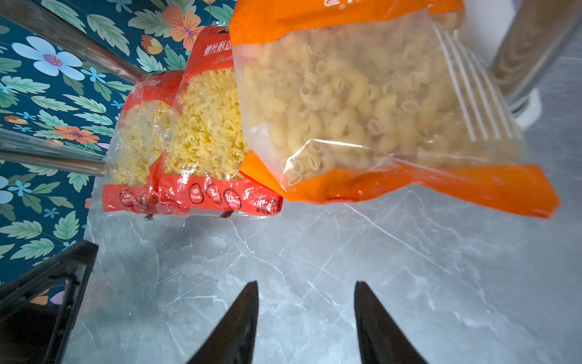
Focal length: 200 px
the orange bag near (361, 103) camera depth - 5.1 inches
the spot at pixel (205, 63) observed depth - 8.8 inches
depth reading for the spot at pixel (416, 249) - 7.8 inches
